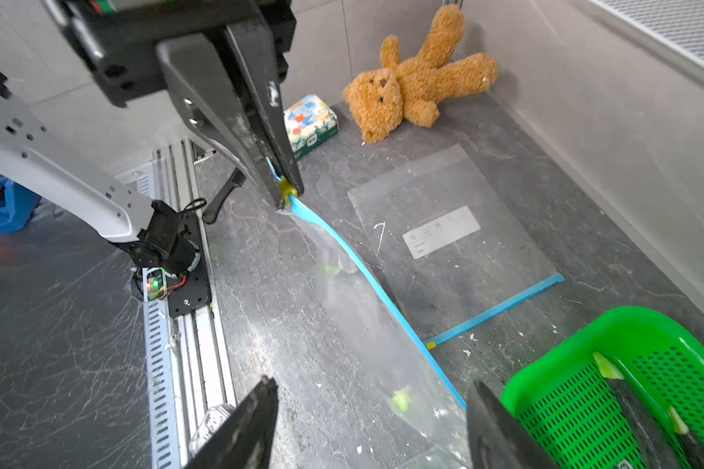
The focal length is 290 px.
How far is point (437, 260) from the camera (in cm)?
52.1
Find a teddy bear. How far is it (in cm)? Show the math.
Location: (391, 93)
Endpoints: (388, 37), (439, 115)
Span in the image = √((439 − 388)² + (115 − 37)²) = 93 px
Actual span ≈ 21.0 cm
Depth = focal length × actual span ÷ span in the image = 290 × 21.0 ÷ 93 = 65.5 cm
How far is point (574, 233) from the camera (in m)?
0.52
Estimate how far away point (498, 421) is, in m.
0.08
